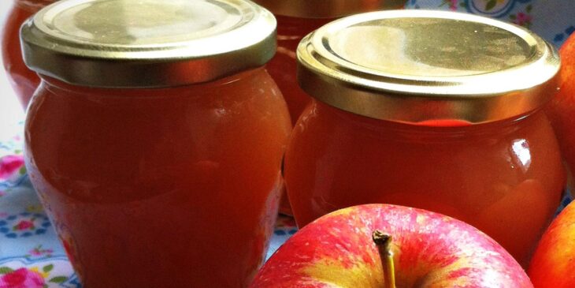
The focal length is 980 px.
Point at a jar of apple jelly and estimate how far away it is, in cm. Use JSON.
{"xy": [428, 121], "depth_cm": 24.4}
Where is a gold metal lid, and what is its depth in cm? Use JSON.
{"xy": [427, 67], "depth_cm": 25.7}
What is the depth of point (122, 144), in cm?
26.5
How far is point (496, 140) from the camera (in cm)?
25.5
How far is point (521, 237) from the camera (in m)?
0.265
